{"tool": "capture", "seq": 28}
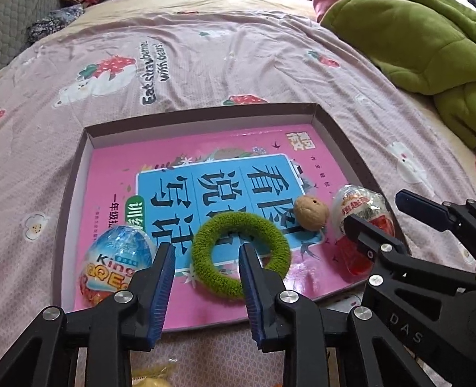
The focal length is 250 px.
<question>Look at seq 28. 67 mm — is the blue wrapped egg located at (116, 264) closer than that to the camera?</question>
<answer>No.</answer>
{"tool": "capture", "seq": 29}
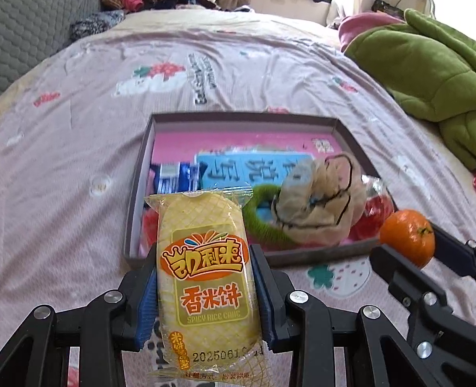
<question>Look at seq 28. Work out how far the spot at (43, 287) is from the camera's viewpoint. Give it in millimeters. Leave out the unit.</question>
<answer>156</answer>
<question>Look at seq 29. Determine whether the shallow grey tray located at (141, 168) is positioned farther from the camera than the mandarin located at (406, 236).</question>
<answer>Yes.</answer>
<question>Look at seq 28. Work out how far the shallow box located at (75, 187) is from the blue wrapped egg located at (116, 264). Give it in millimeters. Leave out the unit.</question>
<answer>123</answer>
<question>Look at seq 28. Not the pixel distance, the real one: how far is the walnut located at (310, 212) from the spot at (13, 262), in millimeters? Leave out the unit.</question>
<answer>284</answer>
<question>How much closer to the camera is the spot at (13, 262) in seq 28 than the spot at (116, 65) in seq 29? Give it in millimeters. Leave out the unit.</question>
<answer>329</answer>
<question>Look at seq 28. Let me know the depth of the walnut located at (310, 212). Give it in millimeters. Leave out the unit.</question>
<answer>202</answer>
